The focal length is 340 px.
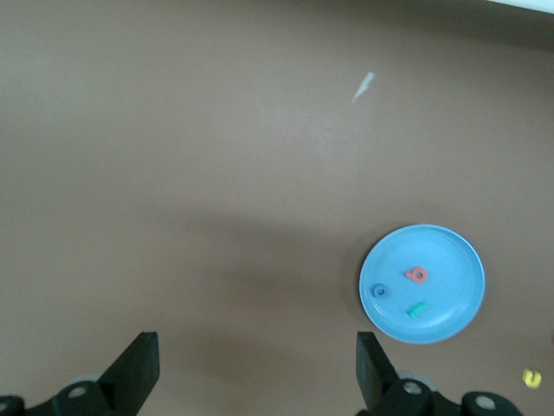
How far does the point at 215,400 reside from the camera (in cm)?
61.1

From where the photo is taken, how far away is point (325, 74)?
53.0 cm

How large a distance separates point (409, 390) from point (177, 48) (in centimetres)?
58.1

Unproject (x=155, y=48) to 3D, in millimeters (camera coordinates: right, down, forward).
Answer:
(-203, -267, 544)

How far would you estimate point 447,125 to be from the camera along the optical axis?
1.728 ft

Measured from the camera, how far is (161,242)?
22.94 inches

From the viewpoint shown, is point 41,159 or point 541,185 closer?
point 541,185

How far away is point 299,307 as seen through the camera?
0.578 metres

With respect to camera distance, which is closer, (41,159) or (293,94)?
(293,94)

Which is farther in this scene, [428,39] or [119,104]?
[119,104]

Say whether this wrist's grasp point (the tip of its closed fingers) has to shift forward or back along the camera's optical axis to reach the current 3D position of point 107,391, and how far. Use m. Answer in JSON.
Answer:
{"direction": "back", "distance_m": 0.053}

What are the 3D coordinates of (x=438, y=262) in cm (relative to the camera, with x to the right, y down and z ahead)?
(26.1, 8.3, 54.9)

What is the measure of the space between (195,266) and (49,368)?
0.353 meters

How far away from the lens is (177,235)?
0.579 m

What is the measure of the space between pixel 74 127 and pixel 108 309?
32.6 centimetres

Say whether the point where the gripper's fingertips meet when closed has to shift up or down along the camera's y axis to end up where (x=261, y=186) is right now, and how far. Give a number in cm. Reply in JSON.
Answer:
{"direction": "up", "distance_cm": 10.4}

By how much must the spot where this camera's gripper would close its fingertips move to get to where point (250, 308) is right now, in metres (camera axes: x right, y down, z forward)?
(-0.040, 0.105, 0.421)

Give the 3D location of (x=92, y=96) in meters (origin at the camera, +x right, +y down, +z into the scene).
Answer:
(-0.316, -0.194, 0.561)

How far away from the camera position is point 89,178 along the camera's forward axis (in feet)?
1.897

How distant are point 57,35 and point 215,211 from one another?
15.45 inches

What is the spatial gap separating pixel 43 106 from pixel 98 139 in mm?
110

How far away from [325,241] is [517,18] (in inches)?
17.45

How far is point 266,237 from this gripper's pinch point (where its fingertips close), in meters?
0.405

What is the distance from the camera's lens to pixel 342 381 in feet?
1.930

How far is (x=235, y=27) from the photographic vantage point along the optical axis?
0.531 m
